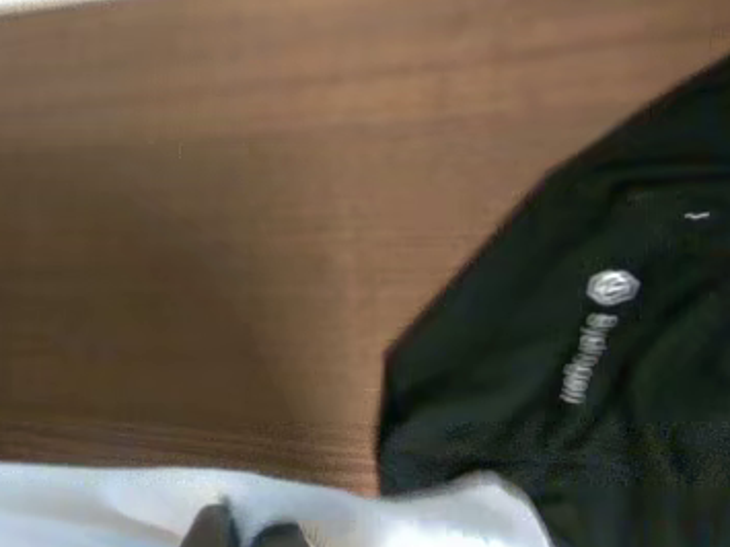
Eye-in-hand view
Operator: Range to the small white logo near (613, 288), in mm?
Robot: Approximately 461 mm.
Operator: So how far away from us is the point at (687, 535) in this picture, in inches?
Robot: Approximately 15.9 in.
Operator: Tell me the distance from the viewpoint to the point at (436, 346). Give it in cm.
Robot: Around 46.8 cm.
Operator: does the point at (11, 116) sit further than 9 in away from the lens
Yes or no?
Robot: yes
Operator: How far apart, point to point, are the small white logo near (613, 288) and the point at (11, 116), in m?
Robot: Somewhere around 0.508 m.
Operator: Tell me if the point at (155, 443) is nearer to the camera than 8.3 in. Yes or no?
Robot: no
